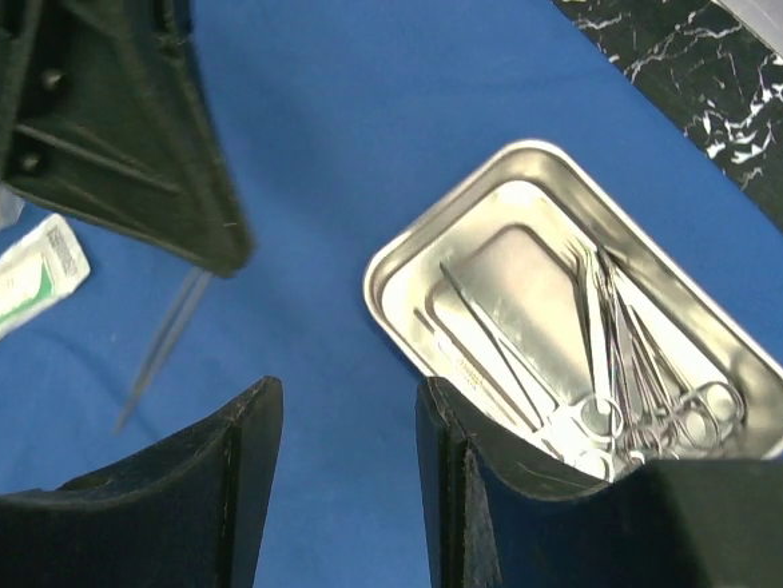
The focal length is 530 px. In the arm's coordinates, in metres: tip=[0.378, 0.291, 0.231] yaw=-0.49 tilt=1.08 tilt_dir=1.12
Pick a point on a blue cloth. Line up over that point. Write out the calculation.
Blue cloth: pixel (356, 110)
Where the gripper would land: (380, 412)
Offset right in the image ≈ -0.016 m
Offset up in the image ≈ 0.218 m
Image right, in the arm's axes = (cos(yaw), sin(yaw)) = (cos(-0.49), sin(-0.49)) = (0.882, -0.471)
Image up, in the arm's axes = (-sin(yaw), cos(yaw)) = (0.471, 0.882)
Move = offset right * image right + offset up * image up = -0.016 * (0.882, -0.471) + 0.218 * (0.471, 0.882) = (0.089, 0.200) m
Target = tip + move = (0.378, 0.291) + (0.089, 0.200) = (0.467, 0.491) m
Distance to move = sqrt(0.089^2 + 0.200^2) = 0.219 m
Lined up to begin with (within 0.02 m)? 0.219 >= 0.02, so no
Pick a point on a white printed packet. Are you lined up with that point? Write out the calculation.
White printed packet: pixel (44, 266)
Where the gripper would land: (380, 412)
Offset right in the image ≈ -0.239 m
Offset up in the image ≈ 0.104 m
Image right, in the arm's axes = (cos(yaw), sin(yaw)) = (cos(-0.49), sin(-0.49)) = (0.882, -0.471)
Image up, in the arm's axes = (-sin(yaw), cos(yaw)) = (0.471, 0.882)
Move = offset right * image right + offset up * image up = -0.239 * (0.882, -0.471) + 0.104 * (0.471, 0.882) = (-0.162, 0.204) m
Target = tip + move = (0.378, 0.291) + (-0.162, 0.204) = (0.216, 0.495) m
Distance to move = sqrt((-0.162)^2 + 0.204^2) = 0.260 m
Lined up (within 0.02 m)? 0.260 >= 0.02, so no
